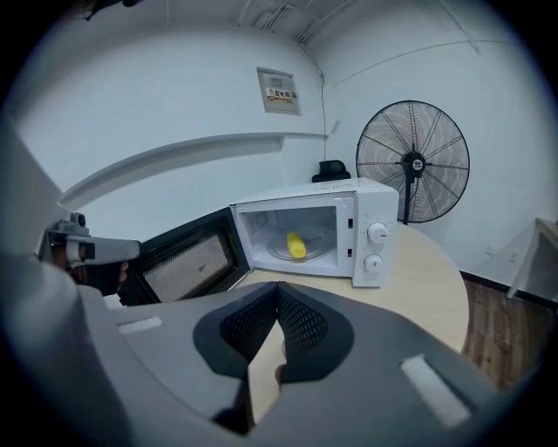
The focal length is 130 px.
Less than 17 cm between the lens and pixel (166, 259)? no
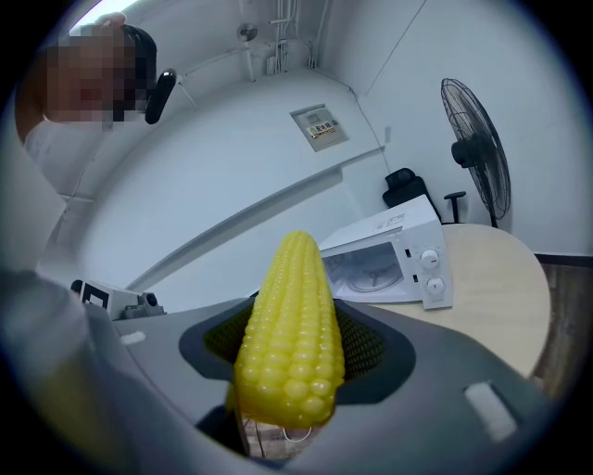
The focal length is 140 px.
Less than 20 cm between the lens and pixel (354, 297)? no
